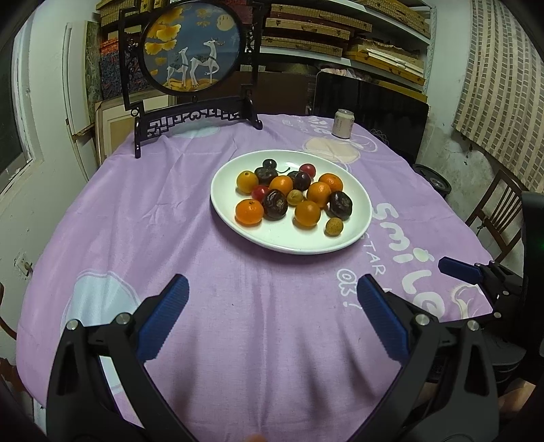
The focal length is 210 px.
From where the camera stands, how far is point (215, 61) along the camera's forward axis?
0.46m

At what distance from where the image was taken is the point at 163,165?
16.11 inches

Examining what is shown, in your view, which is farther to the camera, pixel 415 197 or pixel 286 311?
pixel 415 197

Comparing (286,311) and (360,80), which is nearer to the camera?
(286,311)

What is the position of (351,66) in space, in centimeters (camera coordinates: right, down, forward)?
(54.7, -102.2, 108.5)

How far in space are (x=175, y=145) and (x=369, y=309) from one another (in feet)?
1.85

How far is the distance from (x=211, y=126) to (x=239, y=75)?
713 mm

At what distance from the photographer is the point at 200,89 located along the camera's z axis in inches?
19.42

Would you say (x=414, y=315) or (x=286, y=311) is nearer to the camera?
(x=414, y=315)

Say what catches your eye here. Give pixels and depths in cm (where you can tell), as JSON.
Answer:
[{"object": "round deer painting", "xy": [192, 44], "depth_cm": 38.6}, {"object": "white plate", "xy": [360, 218], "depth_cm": 30.2}, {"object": "pale drink can", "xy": [343, 123], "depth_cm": 59.1}, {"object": "dark screen", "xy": [371, 112], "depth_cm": 120.6}, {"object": "wooden chair", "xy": [493, 214]}]

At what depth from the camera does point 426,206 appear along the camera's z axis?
374 millimetres

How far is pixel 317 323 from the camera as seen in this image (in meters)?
0.20

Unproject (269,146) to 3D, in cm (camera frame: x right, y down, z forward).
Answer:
(-0.6, -17.8, 51.6)

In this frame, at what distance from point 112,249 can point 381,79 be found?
1.78 meters

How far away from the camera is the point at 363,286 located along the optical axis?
4.05 inches

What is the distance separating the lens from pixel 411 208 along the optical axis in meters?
0.36

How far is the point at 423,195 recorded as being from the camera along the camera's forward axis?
406 mm

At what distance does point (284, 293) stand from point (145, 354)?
0.597ft
